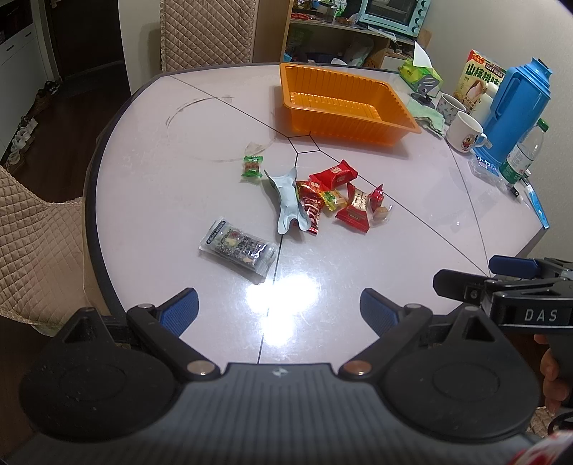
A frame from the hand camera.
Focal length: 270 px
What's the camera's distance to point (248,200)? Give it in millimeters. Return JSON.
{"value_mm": 381}
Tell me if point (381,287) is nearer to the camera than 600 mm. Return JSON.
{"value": true}
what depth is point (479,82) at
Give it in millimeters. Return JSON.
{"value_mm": 591}
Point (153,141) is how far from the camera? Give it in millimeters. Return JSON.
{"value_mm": 428}
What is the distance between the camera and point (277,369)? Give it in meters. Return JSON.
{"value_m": 0.060}
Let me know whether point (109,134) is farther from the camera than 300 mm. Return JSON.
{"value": true}
